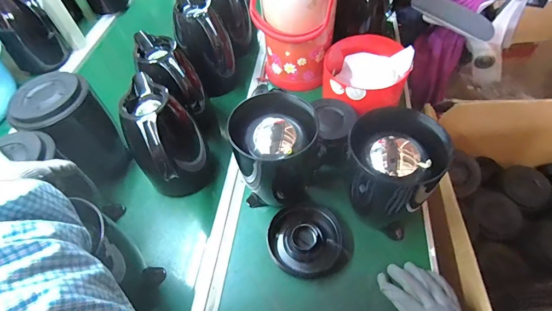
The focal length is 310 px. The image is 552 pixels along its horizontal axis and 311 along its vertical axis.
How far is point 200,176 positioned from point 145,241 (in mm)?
150

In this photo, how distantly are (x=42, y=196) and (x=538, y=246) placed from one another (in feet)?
3.27

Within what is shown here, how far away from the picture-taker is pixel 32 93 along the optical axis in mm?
507

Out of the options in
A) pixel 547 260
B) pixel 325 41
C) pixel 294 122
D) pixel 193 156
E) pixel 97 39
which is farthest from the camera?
pixel 97 39

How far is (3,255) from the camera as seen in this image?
0.23 m

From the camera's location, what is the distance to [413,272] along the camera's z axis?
18.39 inches

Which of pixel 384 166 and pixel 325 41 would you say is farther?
pixel 325 41

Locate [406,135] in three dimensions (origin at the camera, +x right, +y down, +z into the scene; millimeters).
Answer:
(182, -28, 430)

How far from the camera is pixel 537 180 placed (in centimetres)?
83.6

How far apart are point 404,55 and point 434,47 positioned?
557 millimetres

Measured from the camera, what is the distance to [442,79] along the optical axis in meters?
1.06

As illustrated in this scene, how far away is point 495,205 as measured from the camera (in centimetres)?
79.4

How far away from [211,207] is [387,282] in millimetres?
326

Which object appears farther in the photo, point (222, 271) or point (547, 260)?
point (547, 260)

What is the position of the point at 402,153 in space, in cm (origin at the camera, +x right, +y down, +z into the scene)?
(17.4, -0.3, 42.3)

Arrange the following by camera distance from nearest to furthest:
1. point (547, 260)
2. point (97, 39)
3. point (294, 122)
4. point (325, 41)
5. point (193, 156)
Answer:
point (294, 122) < point (193, 156) < point (325, 41) < point (547, 260) < point (97, 39)

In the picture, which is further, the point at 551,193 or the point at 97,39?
the point at 97,39

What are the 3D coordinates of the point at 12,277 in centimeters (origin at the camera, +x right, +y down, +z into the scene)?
(-18.3, 8.5, 21.4)

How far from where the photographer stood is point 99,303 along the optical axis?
0.733 feet

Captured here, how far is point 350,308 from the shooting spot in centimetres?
46.8

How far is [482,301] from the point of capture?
48.3cm

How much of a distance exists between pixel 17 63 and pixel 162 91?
619 mm

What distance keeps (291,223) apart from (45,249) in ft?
1.18
